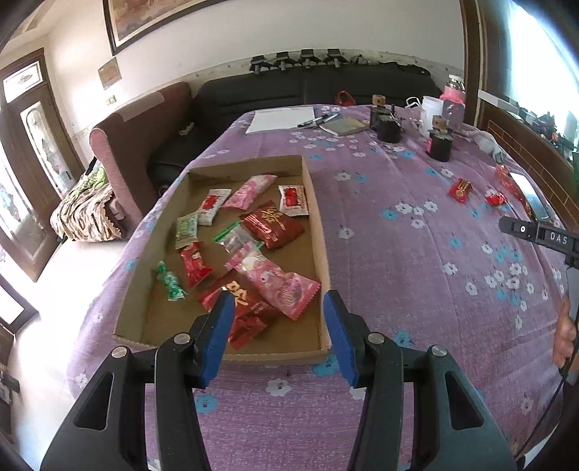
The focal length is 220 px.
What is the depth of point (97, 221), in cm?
129.8
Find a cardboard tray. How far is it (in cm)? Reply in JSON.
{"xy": [149, 319], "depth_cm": 20.7}
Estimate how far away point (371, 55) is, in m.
1.116
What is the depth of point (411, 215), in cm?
26.9
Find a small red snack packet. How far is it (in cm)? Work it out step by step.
Pixel: (274, 228)
Edge pixels: (255, 209), (290, 241)
Span in pixels = √((290 − 255)² + (241 − 209)²) = 47 px
Physical span ≈ 5.8 cm
Depth = focal length × physical span / span in pixels = 220 × 5.8 / 47 = 27.1 cm
